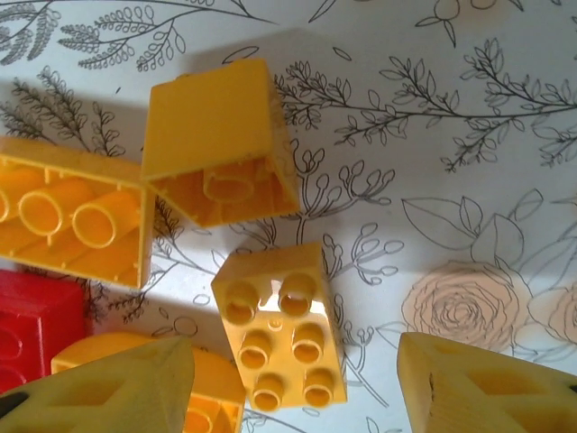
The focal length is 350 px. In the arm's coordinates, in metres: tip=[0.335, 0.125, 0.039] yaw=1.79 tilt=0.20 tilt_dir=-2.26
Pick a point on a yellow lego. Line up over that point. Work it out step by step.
Yellow lego: at (279, 327)
Going straight down, the gripper lands at: (298, 334)
Error right in the picture ≈ -0.006 m
Error up in the picture ≈ 0.000 m
Picture right, in the arm's axes = (cos(yaw), sin(yaw)) = (cos(1.79), sin(1.79)) = (-0.217, 0.976)
Picture up, in the arm's axes = (-sin(yaw), cos(yaw)) = (-0.976, -0.217)
Move = error right × picture right + error up × picture up = -0.006 × (-0.217, 0.976) + 0.000 × (-0.976, -0.217) = (0.001, -0.006) m
Target = tip + move = (0.335, 0.125) + (0.001, -0.006) = (0.336, 0.119) m
Length of the move = √(0.001² + (-0.006)²) = 0.006 m
Lined up before the move (within 0.02 m)? 0.006 < 0.02, so yes
